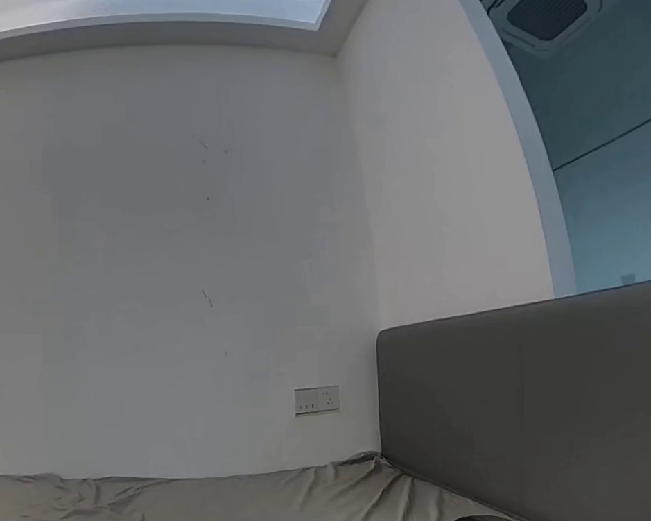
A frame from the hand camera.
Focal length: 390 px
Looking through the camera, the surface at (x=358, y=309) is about 62 in away.
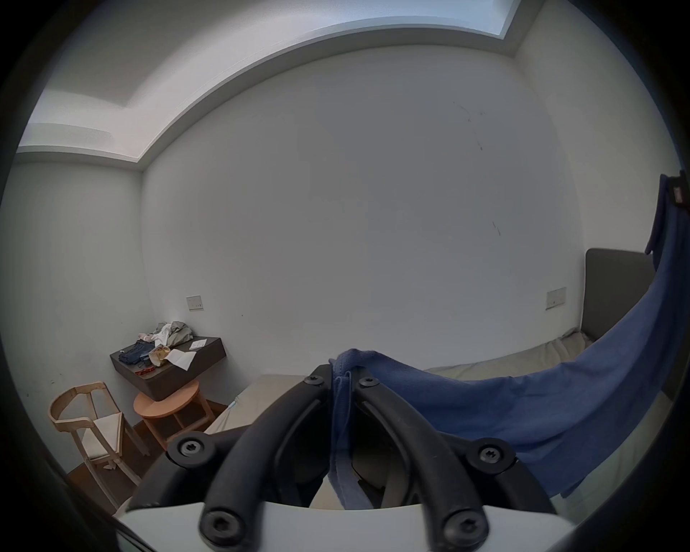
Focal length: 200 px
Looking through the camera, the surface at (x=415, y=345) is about 36 in away.
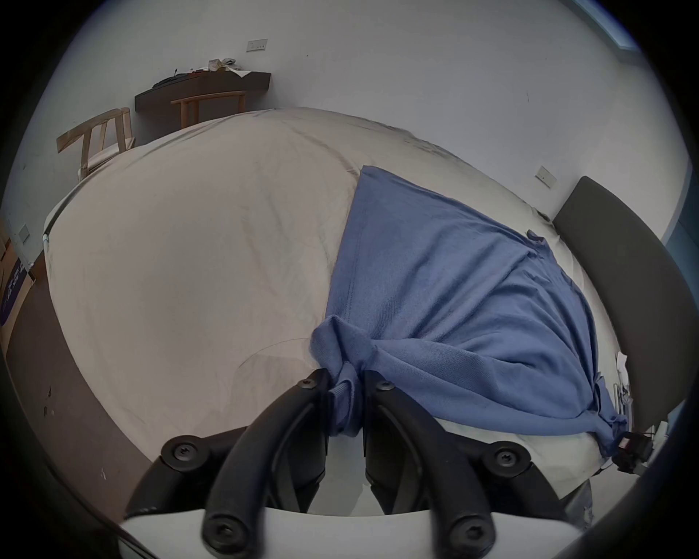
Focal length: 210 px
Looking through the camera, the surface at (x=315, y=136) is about 19 in away.
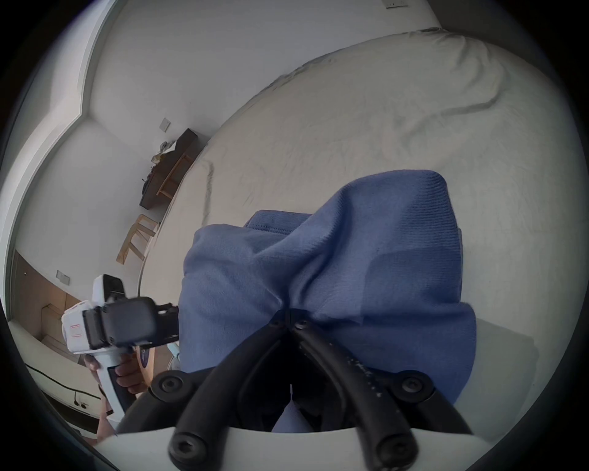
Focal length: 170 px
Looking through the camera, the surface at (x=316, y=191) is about 7 in away.
